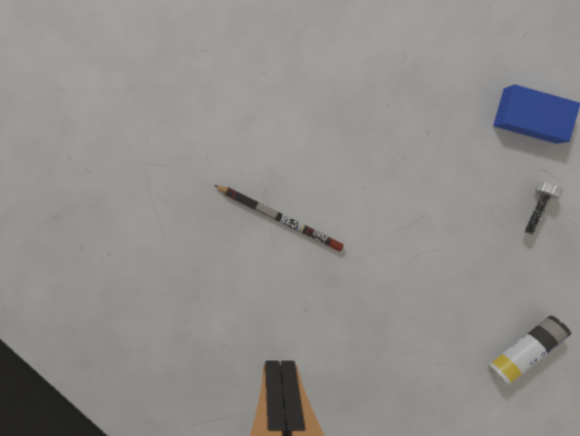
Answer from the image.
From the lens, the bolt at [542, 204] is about 40 cm away.
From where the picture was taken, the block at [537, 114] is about 39 cm away.
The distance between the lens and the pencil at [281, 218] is 38 cm.
